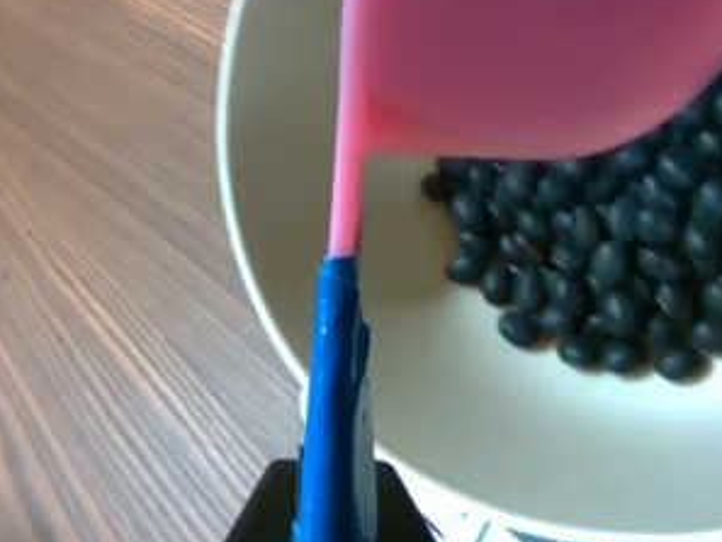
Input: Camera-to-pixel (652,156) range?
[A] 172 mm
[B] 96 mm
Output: A
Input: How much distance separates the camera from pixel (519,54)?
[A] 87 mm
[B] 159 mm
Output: A
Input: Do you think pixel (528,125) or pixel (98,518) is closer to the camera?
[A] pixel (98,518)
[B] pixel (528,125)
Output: B
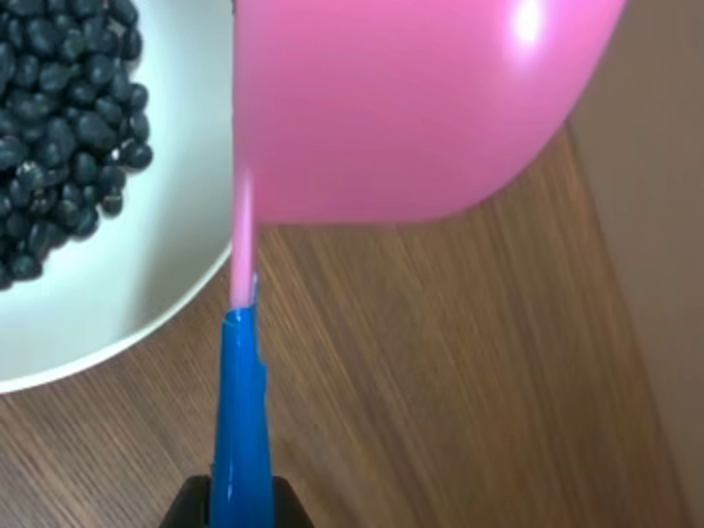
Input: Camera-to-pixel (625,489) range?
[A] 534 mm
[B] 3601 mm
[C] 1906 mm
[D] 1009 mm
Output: A
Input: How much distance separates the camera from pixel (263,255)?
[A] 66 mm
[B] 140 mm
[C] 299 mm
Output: C
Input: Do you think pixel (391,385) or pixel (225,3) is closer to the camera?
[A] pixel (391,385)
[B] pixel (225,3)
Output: B
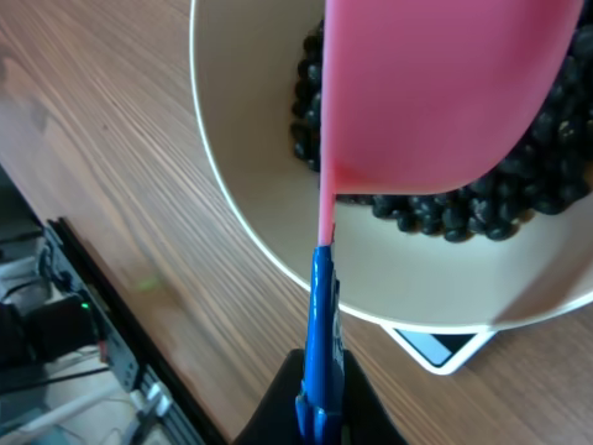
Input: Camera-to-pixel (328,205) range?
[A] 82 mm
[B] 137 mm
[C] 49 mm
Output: A
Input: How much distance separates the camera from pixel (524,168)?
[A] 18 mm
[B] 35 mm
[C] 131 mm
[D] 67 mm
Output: C
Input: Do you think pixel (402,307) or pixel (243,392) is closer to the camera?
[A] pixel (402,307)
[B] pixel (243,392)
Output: A
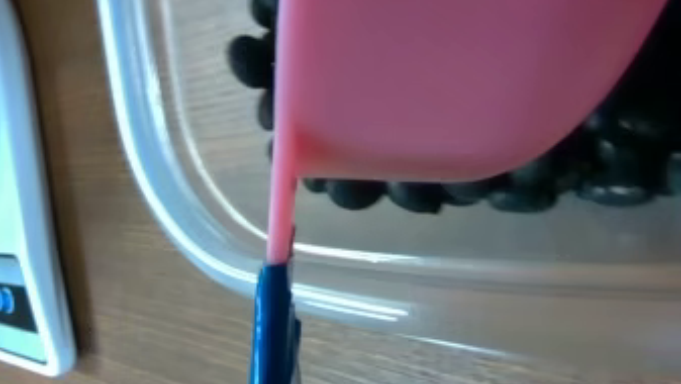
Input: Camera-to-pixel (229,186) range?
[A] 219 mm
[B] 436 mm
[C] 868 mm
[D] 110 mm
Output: A
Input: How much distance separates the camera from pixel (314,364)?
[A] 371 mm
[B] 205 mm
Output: B
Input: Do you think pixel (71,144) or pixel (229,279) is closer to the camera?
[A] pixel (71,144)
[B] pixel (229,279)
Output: B
